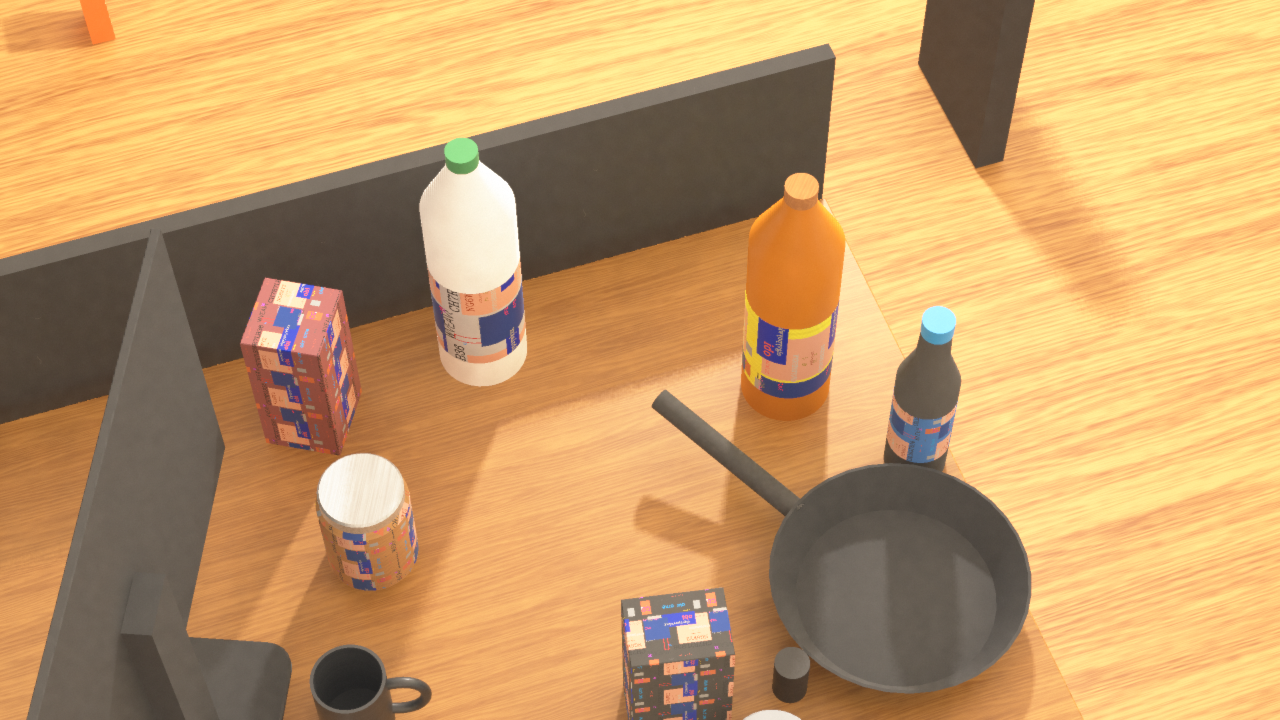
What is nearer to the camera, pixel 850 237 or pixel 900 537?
pixel 900 537

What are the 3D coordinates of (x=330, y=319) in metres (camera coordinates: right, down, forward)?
(-0.285, -0.037, 2.063)

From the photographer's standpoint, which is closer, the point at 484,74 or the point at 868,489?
the point at 868,489

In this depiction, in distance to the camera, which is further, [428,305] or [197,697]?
[428,305]

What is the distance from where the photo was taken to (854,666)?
2.043 meters

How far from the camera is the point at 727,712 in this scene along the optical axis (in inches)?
77.27

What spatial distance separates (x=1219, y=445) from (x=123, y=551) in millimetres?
1910

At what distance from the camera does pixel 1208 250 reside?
341.3cm

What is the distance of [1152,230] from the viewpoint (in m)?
3.435

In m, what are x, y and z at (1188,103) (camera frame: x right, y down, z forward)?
(0.876, -0.410, 3.580)

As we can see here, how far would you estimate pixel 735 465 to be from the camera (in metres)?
2.107

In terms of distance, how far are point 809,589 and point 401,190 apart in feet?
1.799

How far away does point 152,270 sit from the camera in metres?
1.793

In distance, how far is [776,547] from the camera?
2.069 meters

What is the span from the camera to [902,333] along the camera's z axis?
3.329m

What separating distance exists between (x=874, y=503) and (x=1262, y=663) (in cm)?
111.1

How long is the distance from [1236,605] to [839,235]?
4.277 ft

